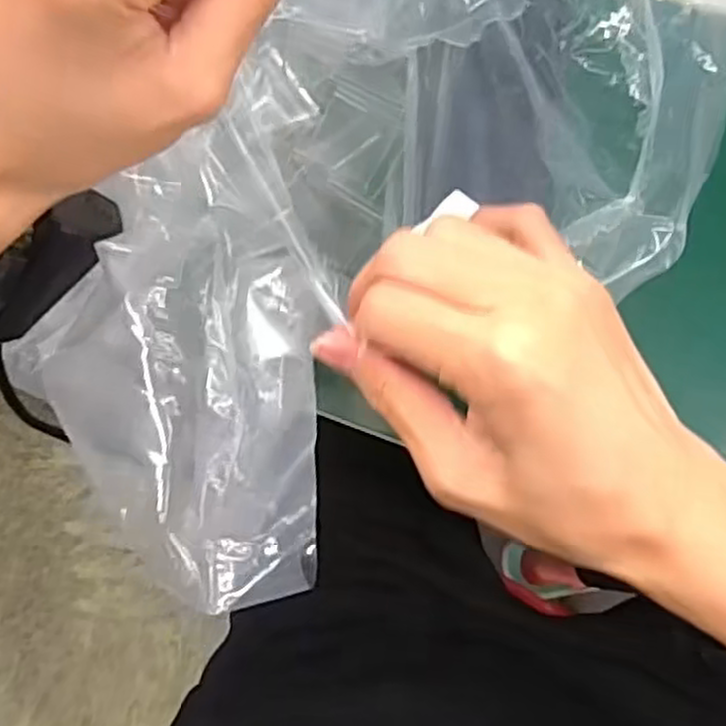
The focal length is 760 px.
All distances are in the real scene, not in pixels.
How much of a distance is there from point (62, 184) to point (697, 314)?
0.32 m

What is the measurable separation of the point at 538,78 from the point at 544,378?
17.5cm

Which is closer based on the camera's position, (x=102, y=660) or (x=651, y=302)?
(x=651, y=302)

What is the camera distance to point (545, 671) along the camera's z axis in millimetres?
520

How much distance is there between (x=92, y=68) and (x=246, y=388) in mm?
116

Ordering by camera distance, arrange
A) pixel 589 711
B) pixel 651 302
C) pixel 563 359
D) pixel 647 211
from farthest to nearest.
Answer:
pixel 589 711
pixel 651 302
pixel 647 211
pixel 563 359

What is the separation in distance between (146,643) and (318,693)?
71.9cm

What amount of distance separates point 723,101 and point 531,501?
15.7 centimetres

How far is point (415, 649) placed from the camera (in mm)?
513

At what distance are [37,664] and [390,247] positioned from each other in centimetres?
112.0

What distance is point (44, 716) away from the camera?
1.15 meters

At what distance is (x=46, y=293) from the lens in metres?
0.33

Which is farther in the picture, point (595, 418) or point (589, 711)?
point (589, 711)

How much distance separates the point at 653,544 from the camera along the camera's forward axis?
237mm

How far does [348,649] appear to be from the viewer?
20.66 inches

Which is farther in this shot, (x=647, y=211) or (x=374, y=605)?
(x=374, y=605)

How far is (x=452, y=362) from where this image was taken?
0.23m

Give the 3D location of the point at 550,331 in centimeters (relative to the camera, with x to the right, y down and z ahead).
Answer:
(5.7, -1.0, 22.2)

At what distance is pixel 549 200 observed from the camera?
0.29 meters

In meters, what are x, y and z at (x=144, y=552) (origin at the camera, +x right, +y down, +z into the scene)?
(-0.305, 0.271, 1.150)

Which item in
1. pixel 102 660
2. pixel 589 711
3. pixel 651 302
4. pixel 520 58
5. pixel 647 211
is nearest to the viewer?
pixel 647 211

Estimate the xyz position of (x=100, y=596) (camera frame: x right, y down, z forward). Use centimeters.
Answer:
(-36.2, 32.9, 114.4)

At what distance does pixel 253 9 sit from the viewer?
0.23m
